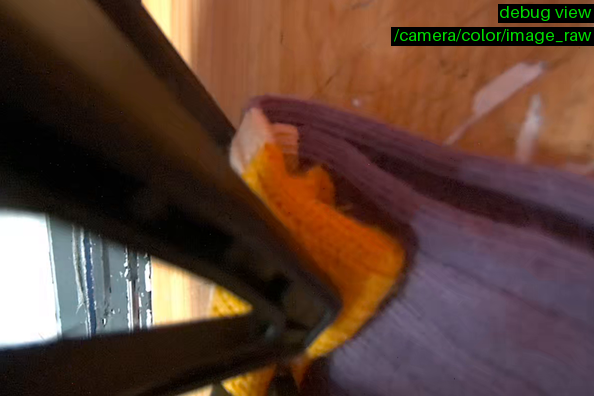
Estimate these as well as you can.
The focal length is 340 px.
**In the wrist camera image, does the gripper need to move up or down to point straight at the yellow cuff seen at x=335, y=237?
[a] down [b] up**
[b] up

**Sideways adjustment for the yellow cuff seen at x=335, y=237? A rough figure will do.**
right by 17 mm

